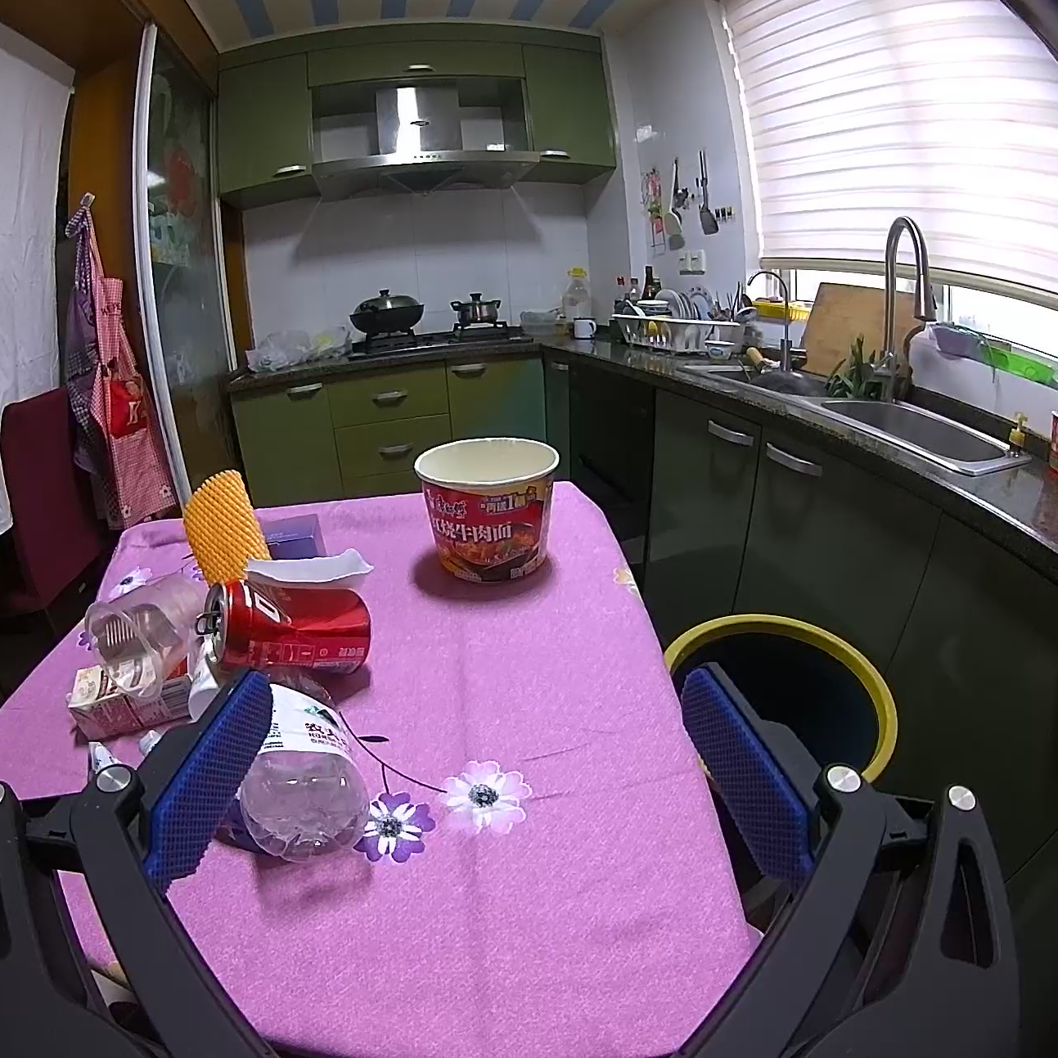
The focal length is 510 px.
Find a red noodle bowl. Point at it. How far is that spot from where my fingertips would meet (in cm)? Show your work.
Where the fingertips would meet: at (474, 672), depth ≈ 12.9 cm
Red noodle bowl: at (488, 510), depth ≈ 42.7 cm
Forward = object depth - fingertip depth = 42.7 - 12.9 = 29.8 cm
Right of the fingertips ≈ 1.4 cm
Down from the fingertips ≈ -5.5 cm
Straight-line distance = √(forward² + right² + down²) = √(29.8² + 1.4² + (-5.5)²) = 30.3 cm
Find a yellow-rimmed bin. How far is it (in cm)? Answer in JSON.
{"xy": [786, 691], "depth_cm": 43.1}
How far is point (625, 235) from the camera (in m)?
1.893
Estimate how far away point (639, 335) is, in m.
1.609
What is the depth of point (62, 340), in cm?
106.1
